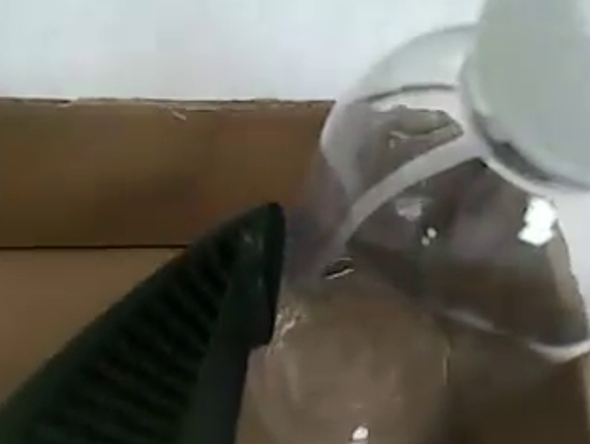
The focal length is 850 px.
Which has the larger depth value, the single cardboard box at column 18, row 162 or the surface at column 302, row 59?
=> surface at column 302, row 59
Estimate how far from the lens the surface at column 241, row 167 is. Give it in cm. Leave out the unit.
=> 17.2
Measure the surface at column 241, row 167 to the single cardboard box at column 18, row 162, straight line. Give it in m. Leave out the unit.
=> 0.042
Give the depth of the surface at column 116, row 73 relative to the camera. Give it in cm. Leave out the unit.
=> 20.8
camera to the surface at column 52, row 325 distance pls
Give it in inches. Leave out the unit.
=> 7.2
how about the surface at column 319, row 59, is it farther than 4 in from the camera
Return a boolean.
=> True
